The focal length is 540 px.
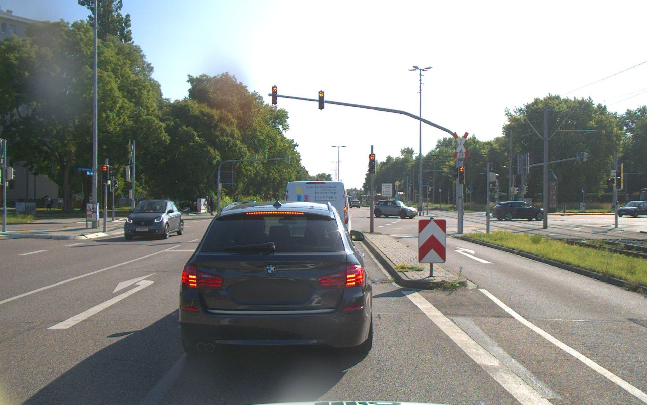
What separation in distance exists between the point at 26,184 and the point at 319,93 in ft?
189

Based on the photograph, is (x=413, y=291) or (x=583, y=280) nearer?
(x=413, y=291)

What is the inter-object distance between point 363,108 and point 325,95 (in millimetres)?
1979

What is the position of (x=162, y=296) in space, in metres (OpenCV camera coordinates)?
(-2.67, 1.50, 8.77)

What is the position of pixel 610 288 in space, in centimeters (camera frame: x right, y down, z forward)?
(517, 155, 1001)

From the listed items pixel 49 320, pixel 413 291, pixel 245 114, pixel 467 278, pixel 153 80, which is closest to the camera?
pixel 49 320

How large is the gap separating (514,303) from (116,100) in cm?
4522

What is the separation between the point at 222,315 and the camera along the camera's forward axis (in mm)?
4474

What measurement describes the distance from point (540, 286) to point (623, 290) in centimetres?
150

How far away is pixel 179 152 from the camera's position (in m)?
65.0

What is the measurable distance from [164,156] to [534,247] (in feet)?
158

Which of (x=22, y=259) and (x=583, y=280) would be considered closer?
(x=583, y=280)

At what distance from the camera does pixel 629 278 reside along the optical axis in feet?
34.3

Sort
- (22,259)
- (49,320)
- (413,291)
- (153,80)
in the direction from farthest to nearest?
(153,80) → (22,259) → (413,291) → (49,320)

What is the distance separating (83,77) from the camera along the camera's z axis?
47.0 meters

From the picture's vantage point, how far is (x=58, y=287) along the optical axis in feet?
31.9

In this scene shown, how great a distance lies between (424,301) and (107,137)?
166 ft

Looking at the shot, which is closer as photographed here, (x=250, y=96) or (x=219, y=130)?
(x=219, y=130)

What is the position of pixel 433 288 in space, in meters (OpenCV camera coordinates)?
(1.84, 1.48, 9.51)

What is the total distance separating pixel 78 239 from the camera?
22.4 m

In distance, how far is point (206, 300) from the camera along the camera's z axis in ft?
14.8

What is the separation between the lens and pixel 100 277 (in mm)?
10916

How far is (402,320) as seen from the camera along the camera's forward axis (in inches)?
272
